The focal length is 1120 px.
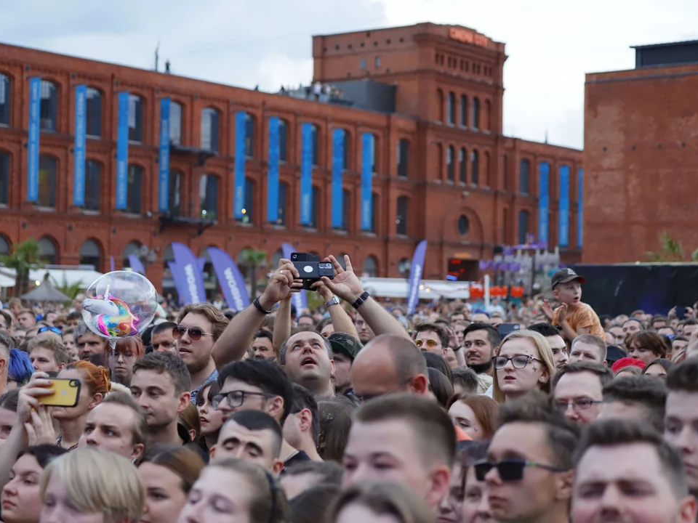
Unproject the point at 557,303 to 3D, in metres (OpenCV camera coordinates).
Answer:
(4.43, 0.91, 23.90)

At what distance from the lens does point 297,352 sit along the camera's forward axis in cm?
748

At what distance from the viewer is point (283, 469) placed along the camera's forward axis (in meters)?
5.58

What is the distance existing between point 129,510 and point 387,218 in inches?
2546

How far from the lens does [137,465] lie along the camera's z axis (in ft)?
18.2

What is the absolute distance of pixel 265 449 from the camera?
16.7ft

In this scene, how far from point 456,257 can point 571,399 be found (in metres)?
66.5

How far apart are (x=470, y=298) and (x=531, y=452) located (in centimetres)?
5765

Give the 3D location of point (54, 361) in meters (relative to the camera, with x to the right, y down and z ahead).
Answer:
(-2.42, 0.82, 9.18)

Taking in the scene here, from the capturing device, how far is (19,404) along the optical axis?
18.7 feet

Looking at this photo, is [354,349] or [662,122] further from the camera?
[662,122]

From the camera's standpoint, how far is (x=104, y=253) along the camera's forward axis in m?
56.0

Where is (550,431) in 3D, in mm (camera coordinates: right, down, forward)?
(779, 659, 4337)

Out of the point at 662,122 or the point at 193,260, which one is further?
the point at 662,122

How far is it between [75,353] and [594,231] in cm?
3700

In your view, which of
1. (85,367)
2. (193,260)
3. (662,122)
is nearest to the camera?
(85,367)

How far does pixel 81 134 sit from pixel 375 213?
847 inches

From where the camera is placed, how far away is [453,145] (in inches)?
2819

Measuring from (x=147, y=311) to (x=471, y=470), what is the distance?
16.6 ft

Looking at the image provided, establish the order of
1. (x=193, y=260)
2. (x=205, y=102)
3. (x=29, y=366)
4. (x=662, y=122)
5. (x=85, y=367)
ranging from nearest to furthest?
(x=85, y=367) → (x=29, y=366) → (x=193, y=260) → (x=662, y=122) → (x=205, y=102)

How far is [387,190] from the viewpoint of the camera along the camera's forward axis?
68607 millimetres

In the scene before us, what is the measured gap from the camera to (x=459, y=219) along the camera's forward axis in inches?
2871

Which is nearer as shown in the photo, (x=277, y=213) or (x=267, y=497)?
(x=267, y=497)
